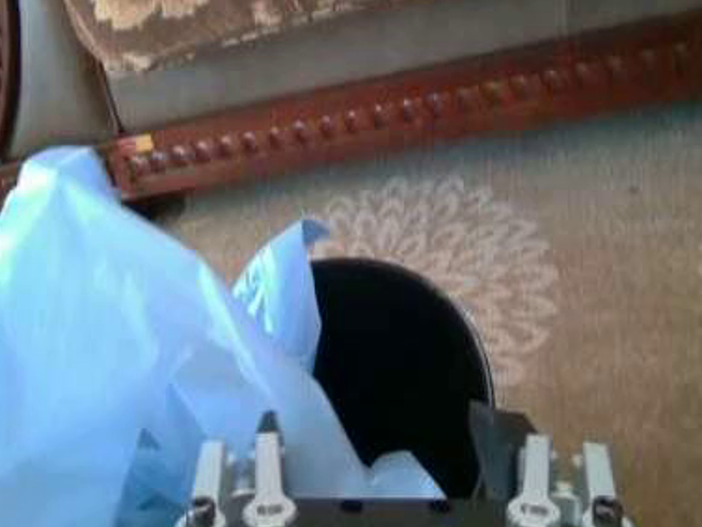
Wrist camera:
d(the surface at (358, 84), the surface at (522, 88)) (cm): 22.5
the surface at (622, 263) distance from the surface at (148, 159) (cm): 69.0
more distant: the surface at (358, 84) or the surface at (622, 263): surface at (358, 84)
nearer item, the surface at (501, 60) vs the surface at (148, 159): surface at (501, 60)
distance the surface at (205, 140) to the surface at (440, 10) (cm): 37.7
